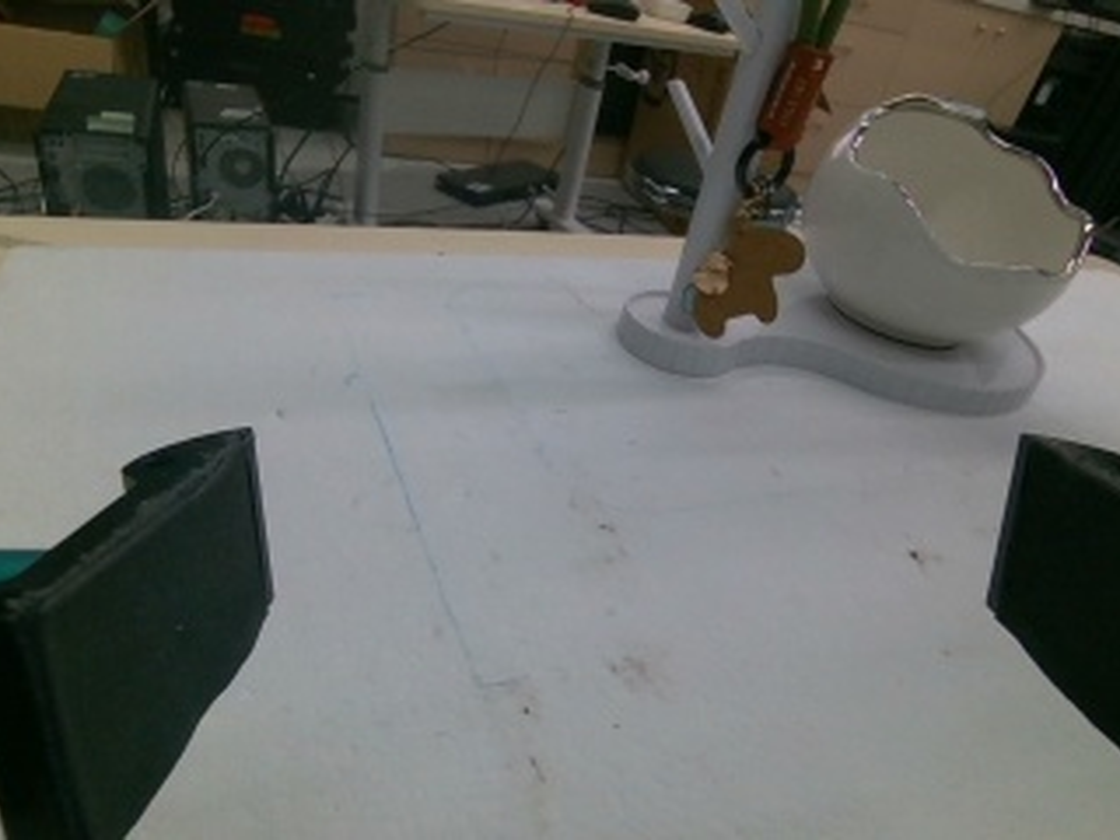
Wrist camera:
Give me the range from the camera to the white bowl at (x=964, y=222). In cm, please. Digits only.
42
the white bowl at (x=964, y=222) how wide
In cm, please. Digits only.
12
